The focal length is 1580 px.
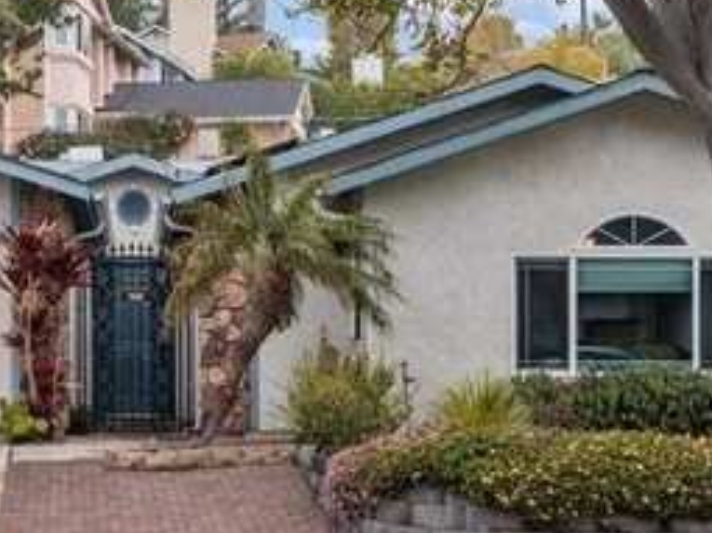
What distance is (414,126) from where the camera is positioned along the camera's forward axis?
17818 mm

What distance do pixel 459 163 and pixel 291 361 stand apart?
9.87 ft

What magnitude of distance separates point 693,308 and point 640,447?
20.5 feet

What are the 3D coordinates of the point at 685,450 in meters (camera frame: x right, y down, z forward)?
(2.20, 1.23, 11.15)

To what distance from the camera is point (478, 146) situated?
16641mm

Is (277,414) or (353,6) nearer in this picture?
(353,6)

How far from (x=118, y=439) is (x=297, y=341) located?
7.53 feet

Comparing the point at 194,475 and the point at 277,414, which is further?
the point at 277,414

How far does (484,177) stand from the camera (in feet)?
55.7

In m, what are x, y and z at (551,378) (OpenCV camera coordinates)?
(1.97, 1.12, 16.59)

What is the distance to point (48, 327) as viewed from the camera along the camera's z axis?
17.1 metres

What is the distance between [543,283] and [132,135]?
2771 centimetres

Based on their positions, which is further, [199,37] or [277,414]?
[199,37]

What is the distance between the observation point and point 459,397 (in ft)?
44.5

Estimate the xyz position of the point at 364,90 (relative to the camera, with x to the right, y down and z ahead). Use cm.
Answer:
(32, -658, 5924)

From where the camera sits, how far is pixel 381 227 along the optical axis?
53.1 feet

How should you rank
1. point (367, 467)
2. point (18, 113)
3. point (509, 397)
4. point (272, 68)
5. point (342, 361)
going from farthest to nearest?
1. point (272, 68)
2. point (18, 113)
3. point (342, 361)
4. point (509, 397)
5. point (367, 467)

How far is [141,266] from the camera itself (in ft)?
59.9

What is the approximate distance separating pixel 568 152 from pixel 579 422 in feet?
9.58

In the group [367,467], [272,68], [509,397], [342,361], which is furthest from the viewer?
[272,68]

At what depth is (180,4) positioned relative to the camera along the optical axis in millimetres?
66707

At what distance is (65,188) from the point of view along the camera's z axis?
17324mm

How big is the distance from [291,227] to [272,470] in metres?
2.36
